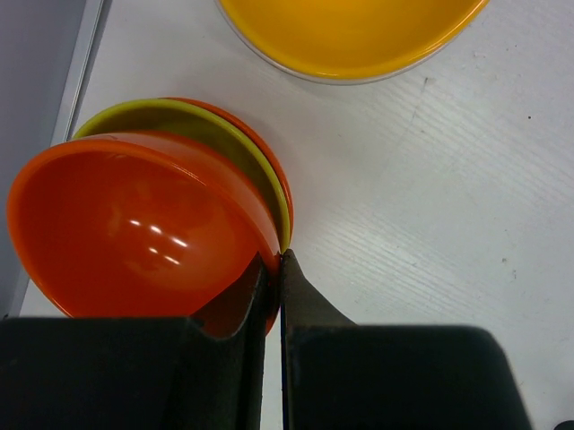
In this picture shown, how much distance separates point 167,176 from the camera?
163 mm

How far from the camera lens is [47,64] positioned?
23.0 centimetres

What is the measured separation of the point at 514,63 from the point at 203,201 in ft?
0.589

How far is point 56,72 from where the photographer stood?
0.233 metres

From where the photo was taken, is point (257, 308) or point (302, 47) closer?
point (257, 308)

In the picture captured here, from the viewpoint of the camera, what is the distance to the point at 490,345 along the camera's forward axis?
0.033m

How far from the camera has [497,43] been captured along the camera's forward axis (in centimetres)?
18.3

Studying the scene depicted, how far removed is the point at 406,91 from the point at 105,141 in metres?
0.158

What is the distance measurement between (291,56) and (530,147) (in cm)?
15.3

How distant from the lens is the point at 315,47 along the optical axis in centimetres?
14.0

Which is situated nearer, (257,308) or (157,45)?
(257,308)

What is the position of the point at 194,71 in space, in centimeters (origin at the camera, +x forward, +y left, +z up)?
(20.8, 5.9, 8.8)

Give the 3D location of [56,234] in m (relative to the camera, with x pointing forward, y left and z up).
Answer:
(0.151, 0.104, -0.007)

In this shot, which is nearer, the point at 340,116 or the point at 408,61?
the point at 408,61

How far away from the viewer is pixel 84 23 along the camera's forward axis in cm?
21.3

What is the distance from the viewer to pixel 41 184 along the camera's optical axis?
5.22 inches

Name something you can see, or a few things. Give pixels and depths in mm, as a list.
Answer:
- lime bowl (224, 143): 169 mm
- tabletop (430, 224): 222 mm
- orange-red bowl (134, 224): 173 mm

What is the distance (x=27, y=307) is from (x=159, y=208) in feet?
0.744
